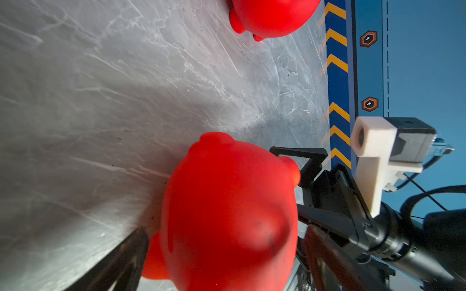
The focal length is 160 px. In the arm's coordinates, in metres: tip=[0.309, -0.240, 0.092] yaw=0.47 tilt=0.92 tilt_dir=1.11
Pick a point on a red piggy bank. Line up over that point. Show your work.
Red piggy bank: at (270, 18)
Going straight down, the gripper lands at: (228, 235)
Error right in the image ≈ 0.088 m
Error up in the image ≈ 0.180 m
Image right, in the arm's axes = (cos(yaw), sin(yaw)) = (cos(0.47), sin(0.47)) = (0.892, 0.453)
Image up, in the arm's axes = (-sin(yaw), cos(yaw)) = (-0.453, 0.892)
Move = error right * image right + error up * image up = 0.088 * (0.892, 0.453) + 0.180 * (-0.453, 0.892) = (-0.003, 0.200) m
New position = tip + move = (0.309, -0.240) + (-0.003, 0.200) = (0.306, -0.040) m
Distance to move = sqrt((-0.003)^2 + 0.200^2) = 0.200 m
Lined up to begin with (within 0.02 m)? 0.200 >= 0.02, so no
